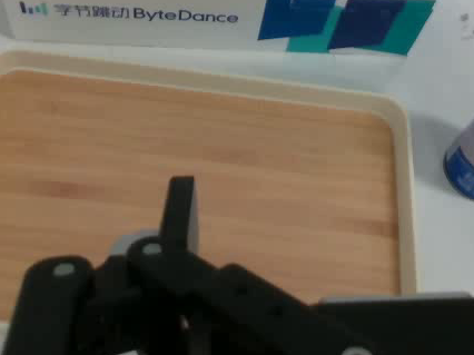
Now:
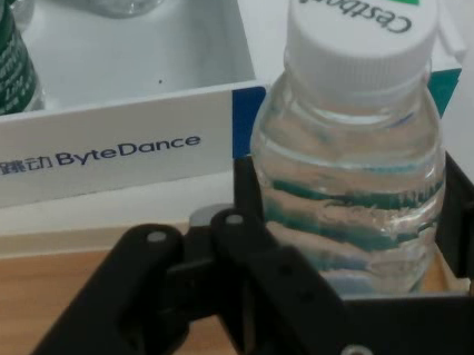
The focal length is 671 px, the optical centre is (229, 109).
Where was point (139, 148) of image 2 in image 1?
[193, 16]
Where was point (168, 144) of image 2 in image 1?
[214, 17]
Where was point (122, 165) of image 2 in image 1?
[178, 28]
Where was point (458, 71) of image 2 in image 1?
[433, 2]
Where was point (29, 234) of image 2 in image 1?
[104, 62]
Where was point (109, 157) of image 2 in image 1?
[170, 19]
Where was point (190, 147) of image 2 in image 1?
[229, 24]
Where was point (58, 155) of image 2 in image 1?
[135, 9]
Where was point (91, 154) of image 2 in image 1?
[158, 13]
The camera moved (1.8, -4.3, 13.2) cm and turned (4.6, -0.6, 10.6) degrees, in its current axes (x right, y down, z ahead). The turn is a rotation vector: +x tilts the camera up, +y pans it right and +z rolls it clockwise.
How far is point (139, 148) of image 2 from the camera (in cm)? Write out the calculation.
Same point in image 1: (193, 16)
Lens distortion: small
Corrected for the turn = (193, 16) rotated by (-4.6, 0.6, -10.6) degrees = (189, 78)
Parallax in y = 78 - 148 = -70 px
Pixels from centre = 78 - 109 = -31 px
Depth = (focal length × move down - pixels from centre × move ahead) / parallax = (671 × (-4.3) - (-31) × 13.2) / (-70) = (-2885.3 - (-409.2)) / (-70) = -2476.1 / (-70) = 35.4 cm
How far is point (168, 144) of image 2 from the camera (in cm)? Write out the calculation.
Same point in image 1: (214, 17)
Lens distortion: small
Corrected for the turn = (214, 17) rotated by (-4.6, 0.6, -10.6) degrees = (209, 75)
Parallax in y = 75 - 144 = -69 px
Pixels from centre = 75 - 109 = -34 px
Depth = (focal length × move down - pixels from centre × move ahead) / parallax = (671 × (-4.3) - (-34) × 13.2) / (-69) = (-2885.3 - (-448.8)) / (-69) = -2436.5 / (-69) = 35.3 cm
